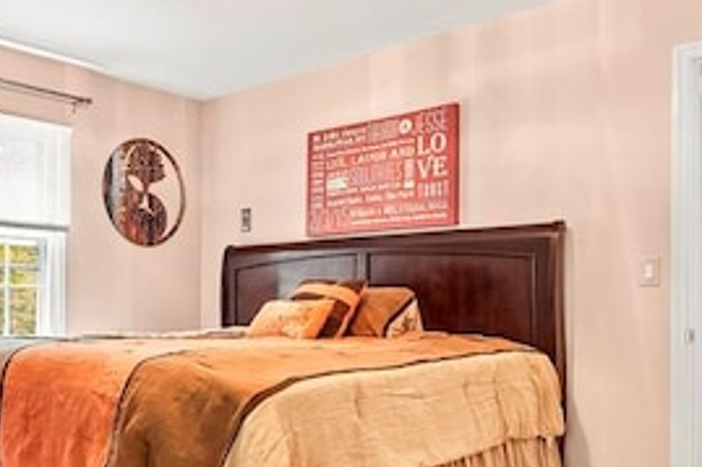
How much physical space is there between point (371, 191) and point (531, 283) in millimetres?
1001

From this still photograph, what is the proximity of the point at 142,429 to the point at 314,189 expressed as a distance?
2713 mm

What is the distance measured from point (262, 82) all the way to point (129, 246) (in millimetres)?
1291

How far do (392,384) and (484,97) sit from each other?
2.01 metres

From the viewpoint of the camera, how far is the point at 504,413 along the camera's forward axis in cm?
304

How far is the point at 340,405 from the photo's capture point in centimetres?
211

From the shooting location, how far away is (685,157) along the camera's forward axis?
3513 mm

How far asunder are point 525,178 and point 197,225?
7.02 feet

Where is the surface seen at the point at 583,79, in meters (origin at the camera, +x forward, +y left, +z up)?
(3.79, -0.95, 0.64)

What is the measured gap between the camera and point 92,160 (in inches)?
170

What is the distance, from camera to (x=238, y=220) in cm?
488

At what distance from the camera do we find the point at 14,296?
3852 mm

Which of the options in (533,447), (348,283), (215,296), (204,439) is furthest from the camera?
(215,296)

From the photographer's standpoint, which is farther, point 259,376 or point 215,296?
point 215,296

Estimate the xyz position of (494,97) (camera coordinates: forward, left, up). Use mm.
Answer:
(3985, -626, 616)

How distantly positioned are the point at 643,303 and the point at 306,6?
1.94 meters

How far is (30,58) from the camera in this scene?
399cm

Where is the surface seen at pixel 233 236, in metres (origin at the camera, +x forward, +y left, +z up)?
(4.90, 0.77, -0.02)

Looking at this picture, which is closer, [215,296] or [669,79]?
[669,79]

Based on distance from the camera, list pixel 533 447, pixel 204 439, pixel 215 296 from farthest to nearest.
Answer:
pixel 215 296, pixel 533 447, pixel 204 439

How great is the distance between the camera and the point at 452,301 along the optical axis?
388cm

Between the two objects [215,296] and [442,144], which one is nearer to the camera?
[442,144]

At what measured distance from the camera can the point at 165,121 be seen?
16.0ft
